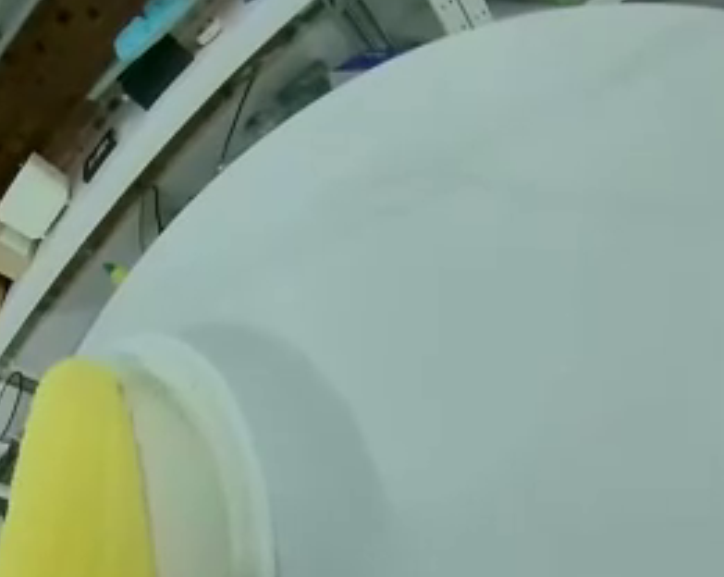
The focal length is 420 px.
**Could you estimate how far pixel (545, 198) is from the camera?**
approximately 0.124 meters

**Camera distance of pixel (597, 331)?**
approximately 0.097 meters

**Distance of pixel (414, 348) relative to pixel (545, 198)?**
approximately 0.057 meters

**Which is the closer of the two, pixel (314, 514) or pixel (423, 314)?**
pixel (314, 514)

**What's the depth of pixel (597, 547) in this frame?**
approximately 0.071 meters

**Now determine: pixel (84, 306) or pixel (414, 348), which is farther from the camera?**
pixel (84, 306)

